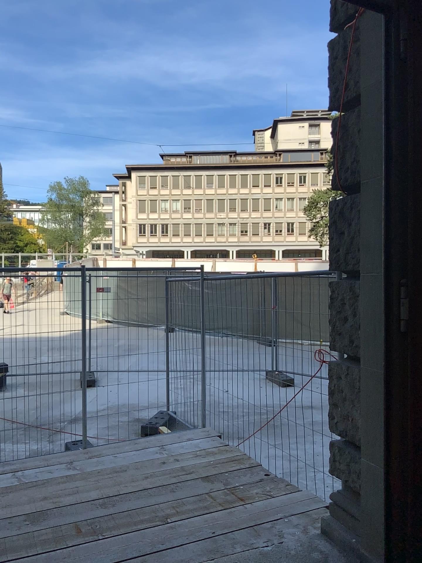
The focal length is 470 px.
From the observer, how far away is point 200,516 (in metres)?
3.18

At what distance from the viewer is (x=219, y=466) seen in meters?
4.01

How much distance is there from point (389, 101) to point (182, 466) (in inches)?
128

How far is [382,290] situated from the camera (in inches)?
82.3

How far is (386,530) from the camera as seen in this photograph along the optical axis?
215 centimetres

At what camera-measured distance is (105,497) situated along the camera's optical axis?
136 inches

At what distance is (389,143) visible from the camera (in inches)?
82.8

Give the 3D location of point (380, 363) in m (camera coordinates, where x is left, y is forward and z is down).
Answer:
(-0.77, 2.12, 0.40)

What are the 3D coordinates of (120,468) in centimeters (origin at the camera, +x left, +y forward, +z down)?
(76, 396, 163)

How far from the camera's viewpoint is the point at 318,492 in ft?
14.3

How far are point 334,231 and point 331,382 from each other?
955 millimetres

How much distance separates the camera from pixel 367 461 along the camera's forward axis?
2.41 metres

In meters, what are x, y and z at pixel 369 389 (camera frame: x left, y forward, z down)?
(-0.78, 2.29, 0.56)

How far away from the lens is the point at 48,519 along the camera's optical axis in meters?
3.14

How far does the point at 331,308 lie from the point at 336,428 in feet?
2.45

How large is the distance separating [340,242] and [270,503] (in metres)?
1.92

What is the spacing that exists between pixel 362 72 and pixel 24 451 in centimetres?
420
